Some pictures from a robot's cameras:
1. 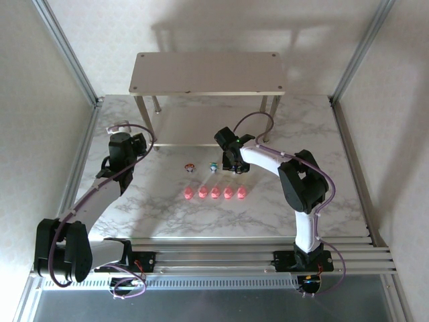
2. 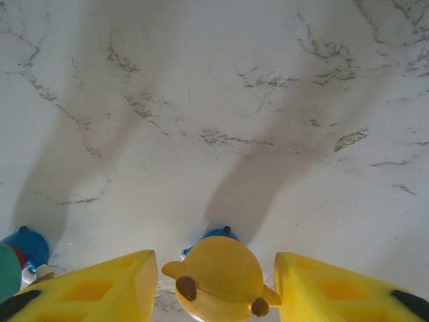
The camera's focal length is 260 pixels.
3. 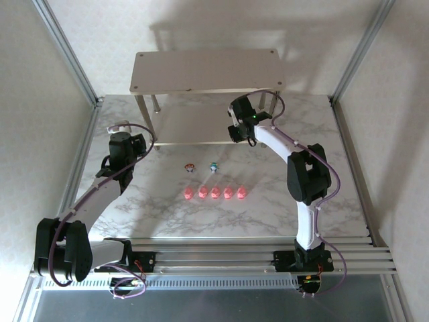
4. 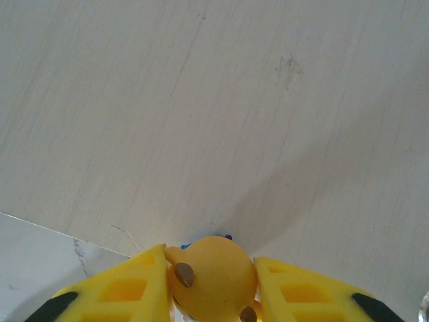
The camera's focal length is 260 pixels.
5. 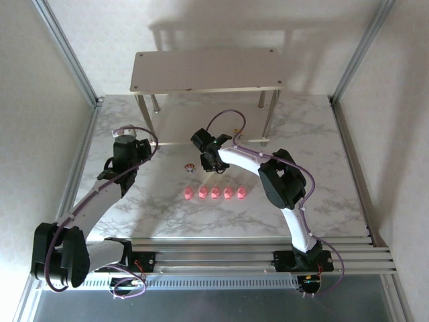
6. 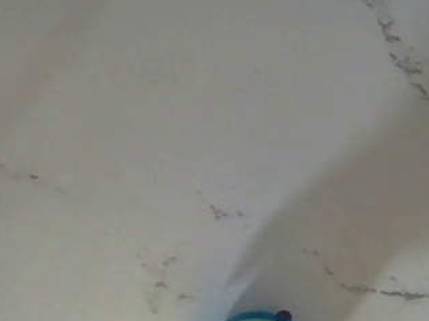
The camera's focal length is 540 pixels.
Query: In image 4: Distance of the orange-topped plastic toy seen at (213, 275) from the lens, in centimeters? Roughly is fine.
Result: 8 cm
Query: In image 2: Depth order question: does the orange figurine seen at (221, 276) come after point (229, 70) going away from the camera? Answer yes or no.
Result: no
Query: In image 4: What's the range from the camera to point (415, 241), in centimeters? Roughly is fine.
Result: 12 cm
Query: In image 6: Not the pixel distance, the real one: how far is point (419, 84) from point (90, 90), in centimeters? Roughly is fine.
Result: 7 cm
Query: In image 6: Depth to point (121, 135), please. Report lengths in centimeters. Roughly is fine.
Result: 11 cm
